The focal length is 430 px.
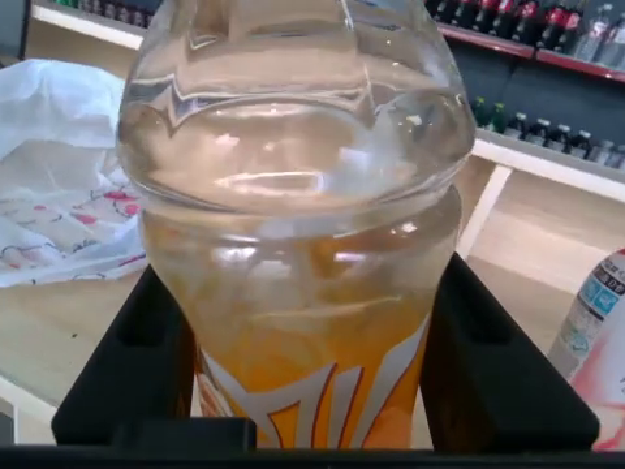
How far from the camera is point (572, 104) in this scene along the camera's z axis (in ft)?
5.734

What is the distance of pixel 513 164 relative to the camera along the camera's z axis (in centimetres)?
49.7

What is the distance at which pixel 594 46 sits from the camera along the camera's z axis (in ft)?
5.014

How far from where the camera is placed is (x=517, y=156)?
495 millimetres

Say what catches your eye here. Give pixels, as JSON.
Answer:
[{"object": "orange drink bottle", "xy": [302, 261]}]

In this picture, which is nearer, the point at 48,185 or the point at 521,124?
the point at 48,185

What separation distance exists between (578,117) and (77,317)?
6.388 feet

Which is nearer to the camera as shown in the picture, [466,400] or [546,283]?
[466,400]

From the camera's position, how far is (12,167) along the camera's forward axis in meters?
0.472

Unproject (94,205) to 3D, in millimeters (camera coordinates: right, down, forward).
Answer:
(-251, -34, 469)

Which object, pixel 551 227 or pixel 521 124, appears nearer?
pixel 551 227

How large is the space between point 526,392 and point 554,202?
0.579 meters

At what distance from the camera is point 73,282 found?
35.0 centimetres

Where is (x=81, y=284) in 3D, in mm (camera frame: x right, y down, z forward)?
(-200, 44, 352)

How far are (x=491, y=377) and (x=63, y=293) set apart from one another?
1.162ft

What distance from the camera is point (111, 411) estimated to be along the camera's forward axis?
0.065 m

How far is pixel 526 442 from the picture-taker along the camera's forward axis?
65 millimetres

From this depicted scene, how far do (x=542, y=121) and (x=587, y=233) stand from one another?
1.405 meters
